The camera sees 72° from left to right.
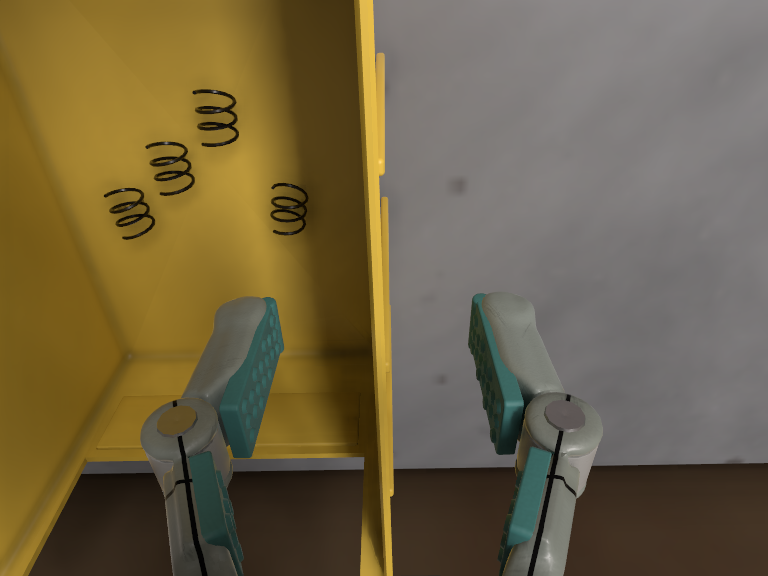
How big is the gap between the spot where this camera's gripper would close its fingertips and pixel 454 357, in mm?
183

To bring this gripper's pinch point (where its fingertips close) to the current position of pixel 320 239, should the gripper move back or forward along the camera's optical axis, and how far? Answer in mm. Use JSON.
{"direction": "forward", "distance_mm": 128}

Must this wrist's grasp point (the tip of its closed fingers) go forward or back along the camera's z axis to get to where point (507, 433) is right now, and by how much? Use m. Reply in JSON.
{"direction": "back", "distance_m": 0.021}

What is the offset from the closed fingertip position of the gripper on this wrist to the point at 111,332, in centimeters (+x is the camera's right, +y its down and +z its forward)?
(-13.9, 1.1, 15.5)

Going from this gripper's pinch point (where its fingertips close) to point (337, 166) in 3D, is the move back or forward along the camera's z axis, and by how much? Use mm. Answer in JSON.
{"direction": "forward", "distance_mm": 107}

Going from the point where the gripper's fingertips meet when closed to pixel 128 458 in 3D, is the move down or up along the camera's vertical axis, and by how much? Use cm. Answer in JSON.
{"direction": "down", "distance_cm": 6.5}

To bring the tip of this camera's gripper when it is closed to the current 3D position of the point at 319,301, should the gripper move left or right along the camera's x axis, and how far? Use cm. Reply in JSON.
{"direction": "left", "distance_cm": 3.1}

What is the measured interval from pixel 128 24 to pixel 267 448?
180 millimetres

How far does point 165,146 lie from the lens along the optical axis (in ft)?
0.726

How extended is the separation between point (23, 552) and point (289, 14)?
0.228 m

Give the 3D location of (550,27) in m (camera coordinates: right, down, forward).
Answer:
(0.063, -0.098, 0.199)

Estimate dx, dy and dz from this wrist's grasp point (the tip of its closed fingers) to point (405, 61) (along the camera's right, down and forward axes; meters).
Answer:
(0.011, -0.101, 0.086)

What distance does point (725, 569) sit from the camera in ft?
0.979

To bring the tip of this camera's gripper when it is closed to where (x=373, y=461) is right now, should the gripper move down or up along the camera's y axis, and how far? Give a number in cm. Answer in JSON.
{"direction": "down", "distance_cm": 6.4}

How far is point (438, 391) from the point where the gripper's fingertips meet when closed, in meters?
0.201

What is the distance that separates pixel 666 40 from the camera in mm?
201

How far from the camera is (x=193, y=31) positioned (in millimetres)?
196

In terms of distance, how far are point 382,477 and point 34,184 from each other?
185mm

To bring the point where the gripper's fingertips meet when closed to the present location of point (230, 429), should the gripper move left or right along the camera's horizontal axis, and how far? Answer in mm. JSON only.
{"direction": "left", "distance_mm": 26}

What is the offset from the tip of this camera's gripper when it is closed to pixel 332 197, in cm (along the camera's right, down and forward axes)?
(-2.1, -5.3, 11.5)
